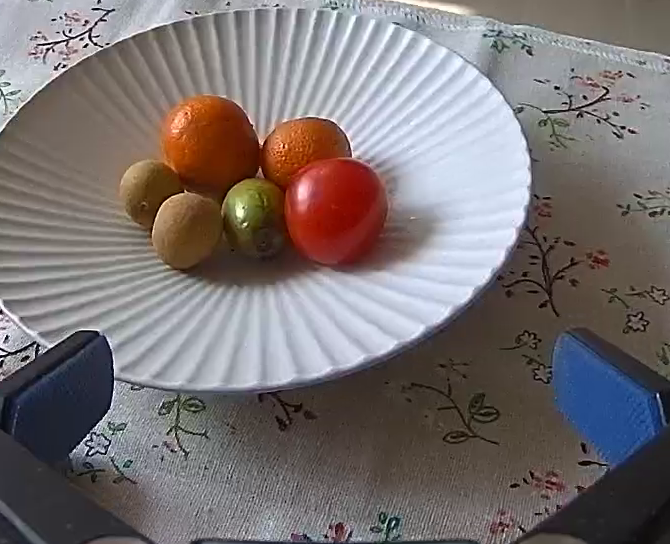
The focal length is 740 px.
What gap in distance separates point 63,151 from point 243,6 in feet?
0.537

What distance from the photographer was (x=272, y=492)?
0.724 feet

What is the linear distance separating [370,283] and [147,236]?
9.3 cm

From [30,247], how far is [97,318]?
44mm

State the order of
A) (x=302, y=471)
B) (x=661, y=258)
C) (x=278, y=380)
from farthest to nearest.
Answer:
(x=661, y=258), (x=302, y=471), (x=278, y=380)

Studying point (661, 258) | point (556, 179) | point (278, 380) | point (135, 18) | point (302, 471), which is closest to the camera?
point (278, 380)

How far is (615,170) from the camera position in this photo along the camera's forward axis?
320 mm

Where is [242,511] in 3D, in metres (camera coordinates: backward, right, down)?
(-0.218, -0.028, 0.074)

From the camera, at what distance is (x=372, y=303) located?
9.23 inches

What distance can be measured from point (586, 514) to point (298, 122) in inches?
9.12

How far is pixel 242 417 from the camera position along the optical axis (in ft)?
0.777

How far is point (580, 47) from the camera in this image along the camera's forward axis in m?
0.395

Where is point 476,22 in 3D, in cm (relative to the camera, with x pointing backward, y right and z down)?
(-40.0, 8.1, -14.0)

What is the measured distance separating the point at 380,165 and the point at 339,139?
26 millimetres

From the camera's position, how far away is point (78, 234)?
0.267m

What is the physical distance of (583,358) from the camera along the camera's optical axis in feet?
0.402

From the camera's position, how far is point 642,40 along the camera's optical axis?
0.982m

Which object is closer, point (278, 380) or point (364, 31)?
point (278, 380)

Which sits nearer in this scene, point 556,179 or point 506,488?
point 506,488

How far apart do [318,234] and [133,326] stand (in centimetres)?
6.9

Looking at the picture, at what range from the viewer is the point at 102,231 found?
27.4cm

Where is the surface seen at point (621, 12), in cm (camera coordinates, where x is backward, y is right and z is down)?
(-102.9, 44.2, -38.6)
